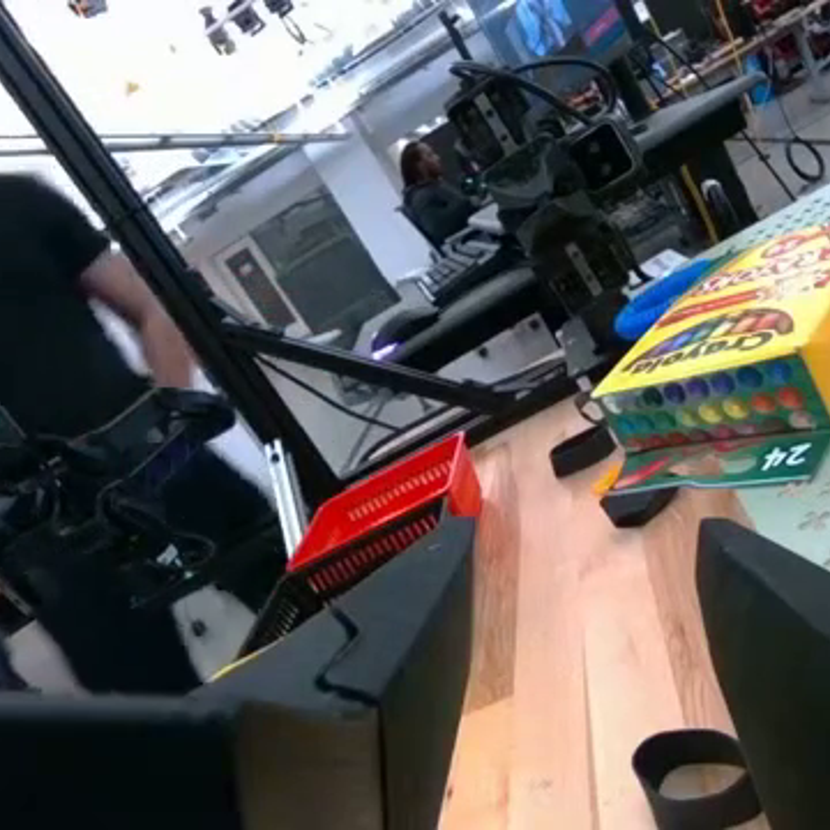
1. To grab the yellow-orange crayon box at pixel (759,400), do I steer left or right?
right
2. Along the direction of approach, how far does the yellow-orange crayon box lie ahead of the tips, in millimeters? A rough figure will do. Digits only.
102
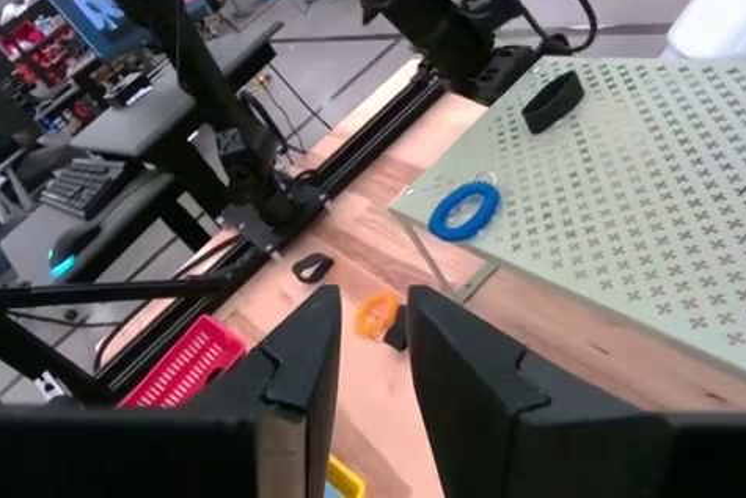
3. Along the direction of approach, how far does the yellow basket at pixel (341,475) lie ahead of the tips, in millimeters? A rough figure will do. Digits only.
192
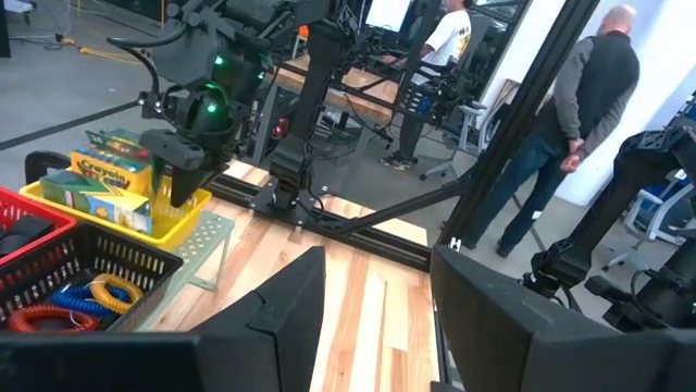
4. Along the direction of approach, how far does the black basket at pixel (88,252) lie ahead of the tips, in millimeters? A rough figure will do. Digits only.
218
